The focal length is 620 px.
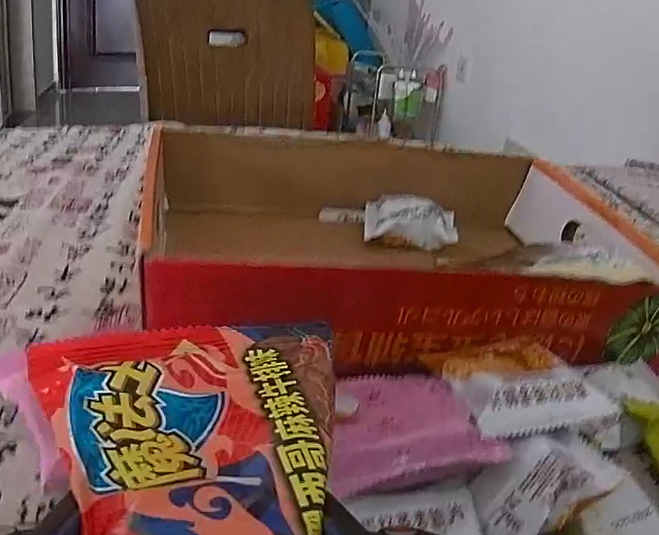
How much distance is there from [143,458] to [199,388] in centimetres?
2.6

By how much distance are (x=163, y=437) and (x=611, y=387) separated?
26.7 cm

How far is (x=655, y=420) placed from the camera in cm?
28.6

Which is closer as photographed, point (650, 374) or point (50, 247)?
point (650, 374)

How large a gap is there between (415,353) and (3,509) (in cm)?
20.7

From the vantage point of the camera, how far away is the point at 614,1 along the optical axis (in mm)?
1212

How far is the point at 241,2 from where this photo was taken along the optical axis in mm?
1226

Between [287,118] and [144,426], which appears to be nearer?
[144,426]

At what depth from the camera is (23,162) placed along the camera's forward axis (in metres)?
0.58

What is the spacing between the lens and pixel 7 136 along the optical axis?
663 mm

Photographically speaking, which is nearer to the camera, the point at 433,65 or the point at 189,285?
the point at 189,285

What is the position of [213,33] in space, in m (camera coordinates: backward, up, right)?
(-1.204, 0.491, -0.220)

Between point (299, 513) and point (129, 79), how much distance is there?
15.508 feet

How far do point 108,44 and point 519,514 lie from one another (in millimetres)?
4816

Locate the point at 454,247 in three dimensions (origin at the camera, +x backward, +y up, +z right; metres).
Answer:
(-0.502, 0.018, 0.103)

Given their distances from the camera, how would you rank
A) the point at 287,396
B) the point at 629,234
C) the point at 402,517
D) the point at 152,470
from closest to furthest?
the point at 152,470
the point at 287,396
the point at 402,517
the point at 629,234

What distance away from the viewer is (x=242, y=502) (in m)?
0.12

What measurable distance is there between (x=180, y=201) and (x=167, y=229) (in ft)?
0.13

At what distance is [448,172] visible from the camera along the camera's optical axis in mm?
519

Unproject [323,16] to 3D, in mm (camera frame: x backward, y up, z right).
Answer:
(-2744, 1179, 16)

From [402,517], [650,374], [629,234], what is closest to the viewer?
[402,517]

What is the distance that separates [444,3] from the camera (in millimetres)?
2140

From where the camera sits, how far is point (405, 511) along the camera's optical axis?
219mm
